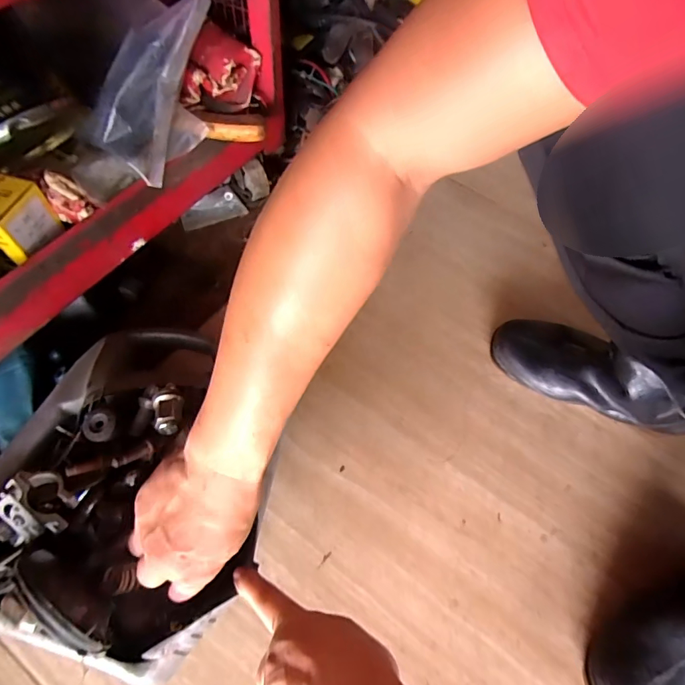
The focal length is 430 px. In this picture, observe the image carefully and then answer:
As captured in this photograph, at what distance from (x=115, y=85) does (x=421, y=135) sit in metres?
0.389

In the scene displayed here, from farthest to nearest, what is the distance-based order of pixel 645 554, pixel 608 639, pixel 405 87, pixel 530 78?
pixel 645 554 > pixel 608 639 > pixel 405 87 > pixel 530 78

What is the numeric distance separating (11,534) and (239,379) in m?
0.255

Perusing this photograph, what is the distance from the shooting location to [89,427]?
37.6 cm

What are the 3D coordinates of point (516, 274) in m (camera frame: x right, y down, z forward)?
(0.259, -0.101, 0.644)

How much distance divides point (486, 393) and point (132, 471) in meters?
0.402

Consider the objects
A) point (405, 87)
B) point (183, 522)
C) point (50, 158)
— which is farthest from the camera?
point (50, 158)

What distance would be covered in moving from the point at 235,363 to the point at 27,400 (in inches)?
12.17

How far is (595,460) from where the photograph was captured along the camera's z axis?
0.509m

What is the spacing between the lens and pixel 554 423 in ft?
1.729

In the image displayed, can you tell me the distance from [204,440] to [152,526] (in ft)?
0.244

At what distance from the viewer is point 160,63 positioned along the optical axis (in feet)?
1.469

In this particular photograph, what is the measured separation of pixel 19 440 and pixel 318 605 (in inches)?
12.84

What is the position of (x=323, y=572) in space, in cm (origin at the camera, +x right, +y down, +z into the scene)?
(-1.9, 22.8, 43.1)

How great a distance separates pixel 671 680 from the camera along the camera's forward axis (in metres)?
0.373

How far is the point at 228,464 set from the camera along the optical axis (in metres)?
0.291

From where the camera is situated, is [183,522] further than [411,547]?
No

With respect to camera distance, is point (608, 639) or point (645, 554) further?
point (645, 554)

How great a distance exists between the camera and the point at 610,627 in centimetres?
41.0

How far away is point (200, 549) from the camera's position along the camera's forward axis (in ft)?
0.976

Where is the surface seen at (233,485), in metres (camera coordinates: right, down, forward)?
(-0.075, 0.098, 0.299)

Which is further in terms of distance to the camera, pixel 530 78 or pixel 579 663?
pixel 579 663

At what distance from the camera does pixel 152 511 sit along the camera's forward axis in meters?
0.308
